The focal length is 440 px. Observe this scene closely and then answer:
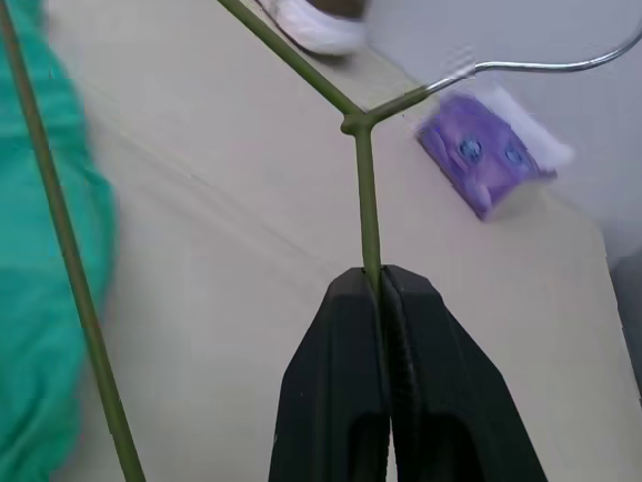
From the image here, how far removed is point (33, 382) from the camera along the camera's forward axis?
150 mm

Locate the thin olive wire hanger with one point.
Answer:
(365, 193)

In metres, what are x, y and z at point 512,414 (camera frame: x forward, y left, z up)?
(0.062, -0.028, -0.025)

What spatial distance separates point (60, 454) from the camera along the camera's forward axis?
14.7cm

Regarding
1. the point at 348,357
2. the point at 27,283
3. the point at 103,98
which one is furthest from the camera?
the point at 103,98

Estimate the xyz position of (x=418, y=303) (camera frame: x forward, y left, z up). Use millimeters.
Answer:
(76, -17, -11)

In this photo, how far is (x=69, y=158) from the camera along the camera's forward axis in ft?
0.734

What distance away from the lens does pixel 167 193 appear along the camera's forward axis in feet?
0.861

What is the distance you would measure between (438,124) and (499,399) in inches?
17.89

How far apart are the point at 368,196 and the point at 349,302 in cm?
3.4

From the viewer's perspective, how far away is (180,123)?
0.306 metres

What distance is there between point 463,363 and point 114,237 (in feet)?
0.595

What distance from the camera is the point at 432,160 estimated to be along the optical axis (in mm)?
506

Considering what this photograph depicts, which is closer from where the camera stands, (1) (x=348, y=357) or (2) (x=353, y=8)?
(1) (x=348, y=357)

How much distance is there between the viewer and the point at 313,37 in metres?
0.460

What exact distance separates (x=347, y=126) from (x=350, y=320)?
56 millimetres

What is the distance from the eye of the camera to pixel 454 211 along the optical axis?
462 mm
